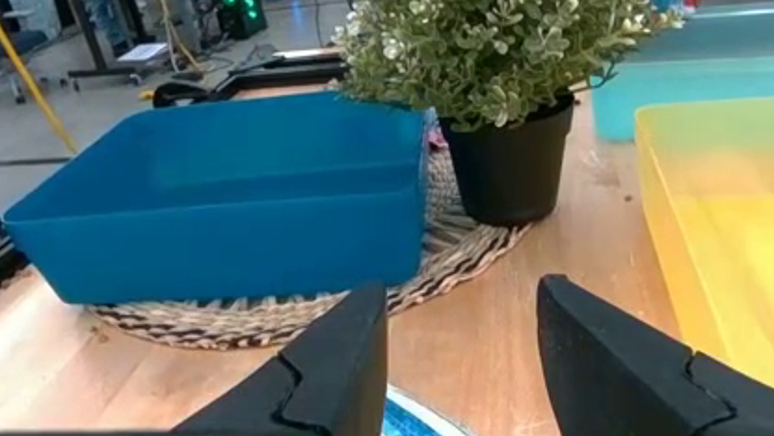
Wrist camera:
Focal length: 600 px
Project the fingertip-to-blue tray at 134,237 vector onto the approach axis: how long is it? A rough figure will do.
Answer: The forward offset of the blue tray at 134,237 from the gripper's fingertips along the approach axis is 0.22 metres.
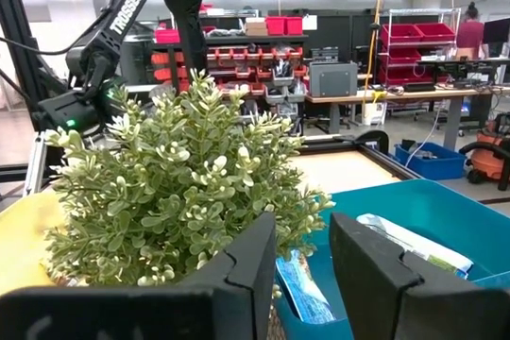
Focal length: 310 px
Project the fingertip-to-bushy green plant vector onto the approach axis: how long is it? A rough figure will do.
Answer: The forward offset of the bushy green plant from the gripper's fingertips along the approach axis is 0.06 metres.
